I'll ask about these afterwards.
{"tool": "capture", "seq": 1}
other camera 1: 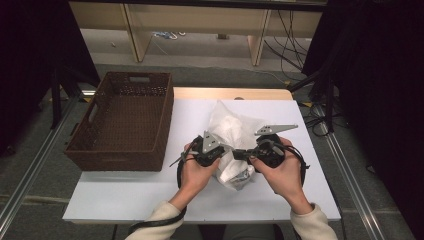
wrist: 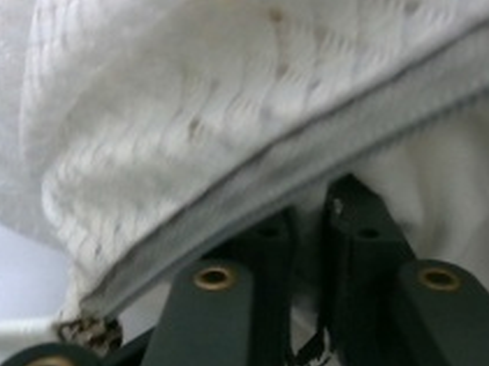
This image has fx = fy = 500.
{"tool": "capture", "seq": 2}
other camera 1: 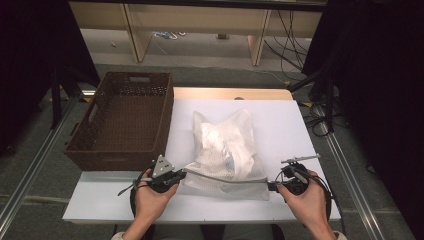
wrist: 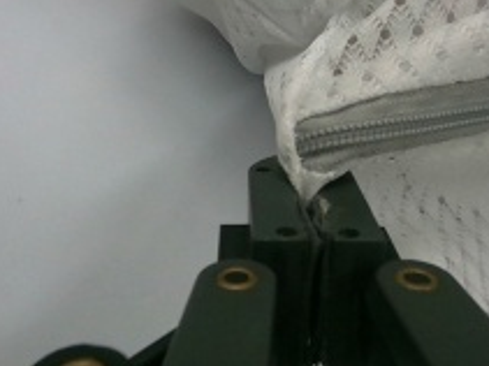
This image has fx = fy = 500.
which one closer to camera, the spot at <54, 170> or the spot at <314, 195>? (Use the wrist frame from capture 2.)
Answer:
the spot at <314, 195>
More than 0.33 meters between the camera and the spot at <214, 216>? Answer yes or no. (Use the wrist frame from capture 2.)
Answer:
no
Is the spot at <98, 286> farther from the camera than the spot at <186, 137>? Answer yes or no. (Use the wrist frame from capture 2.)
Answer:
no
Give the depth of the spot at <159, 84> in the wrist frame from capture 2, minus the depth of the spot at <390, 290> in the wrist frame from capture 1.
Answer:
0.129 meters
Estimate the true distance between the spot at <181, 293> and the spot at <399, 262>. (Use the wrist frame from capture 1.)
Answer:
0.033 meters
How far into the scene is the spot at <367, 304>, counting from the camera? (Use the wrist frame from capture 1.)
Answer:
0.077 meters
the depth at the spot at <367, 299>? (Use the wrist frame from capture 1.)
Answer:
0.077 meters
